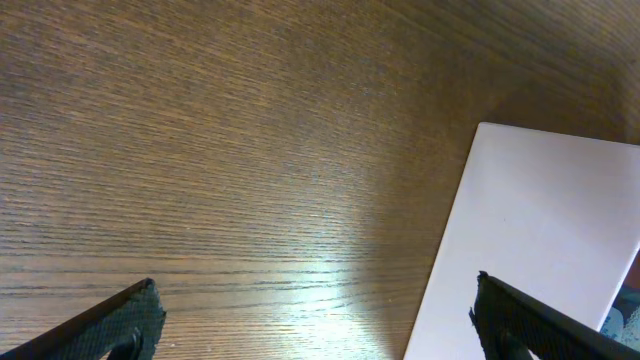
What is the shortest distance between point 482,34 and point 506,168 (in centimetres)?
7.8

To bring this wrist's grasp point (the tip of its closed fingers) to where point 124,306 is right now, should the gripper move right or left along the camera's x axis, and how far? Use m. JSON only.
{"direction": "left", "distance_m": 0.046}

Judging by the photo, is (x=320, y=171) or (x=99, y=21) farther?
(x=320, y=171)

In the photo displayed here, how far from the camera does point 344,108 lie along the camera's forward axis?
0.541ft

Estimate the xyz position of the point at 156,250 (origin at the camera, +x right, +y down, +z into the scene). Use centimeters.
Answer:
(-7.6, 3.2, 15.0)

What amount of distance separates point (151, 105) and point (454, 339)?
0.212m

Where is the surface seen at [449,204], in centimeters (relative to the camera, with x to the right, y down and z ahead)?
(8.4, 1.6, 21.2)

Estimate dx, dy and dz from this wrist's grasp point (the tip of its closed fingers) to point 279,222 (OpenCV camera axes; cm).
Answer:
(-2.1, -1.2, 7.4)

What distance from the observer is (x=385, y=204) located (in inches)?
7.57

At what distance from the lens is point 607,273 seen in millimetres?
135

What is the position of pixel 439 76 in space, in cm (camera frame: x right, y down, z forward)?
(6.6, -5.8, 18.1)

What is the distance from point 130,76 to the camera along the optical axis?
0.416 feet

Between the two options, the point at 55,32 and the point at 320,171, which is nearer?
the point at 55,32

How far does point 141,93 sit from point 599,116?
0.310 meters

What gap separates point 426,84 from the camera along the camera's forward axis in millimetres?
179

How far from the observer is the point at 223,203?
0.155 metres

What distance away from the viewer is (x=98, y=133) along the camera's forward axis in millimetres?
128

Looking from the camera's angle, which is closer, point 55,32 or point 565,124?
point 55,32

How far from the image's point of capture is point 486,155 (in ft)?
0.636

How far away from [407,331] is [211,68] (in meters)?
0.213

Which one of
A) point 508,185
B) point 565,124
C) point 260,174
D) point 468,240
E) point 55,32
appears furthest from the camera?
point 565,124

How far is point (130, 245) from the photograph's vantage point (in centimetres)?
14.5

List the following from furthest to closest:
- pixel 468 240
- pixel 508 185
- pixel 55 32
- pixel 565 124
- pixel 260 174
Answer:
pixel 565 124, pixel 468 240, pixel 508 185, pixel 260 174, pixel 55 32

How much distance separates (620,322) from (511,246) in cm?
5.1

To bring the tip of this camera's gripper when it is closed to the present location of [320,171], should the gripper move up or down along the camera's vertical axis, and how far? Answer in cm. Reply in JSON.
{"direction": "up", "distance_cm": 3.9}

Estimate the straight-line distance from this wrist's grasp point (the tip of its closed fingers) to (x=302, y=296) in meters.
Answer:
0.100
